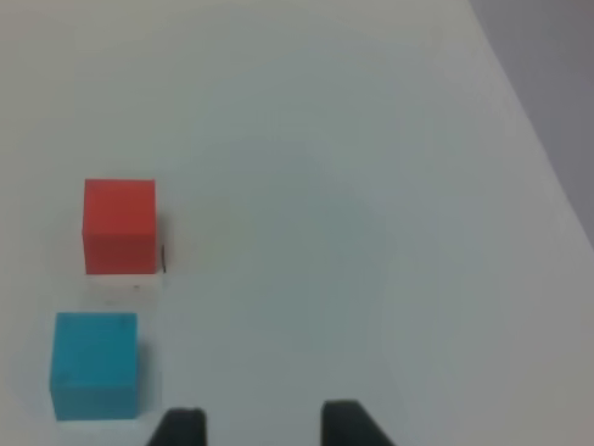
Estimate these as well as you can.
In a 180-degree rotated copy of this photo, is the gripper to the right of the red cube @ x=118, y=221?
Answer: no
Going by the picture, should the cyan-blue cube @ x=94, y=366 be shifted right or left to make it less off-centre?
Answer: right
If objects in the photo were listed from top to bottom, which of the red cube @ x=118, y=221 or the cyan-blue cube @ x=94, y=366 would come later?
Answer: the cyan-blue cube
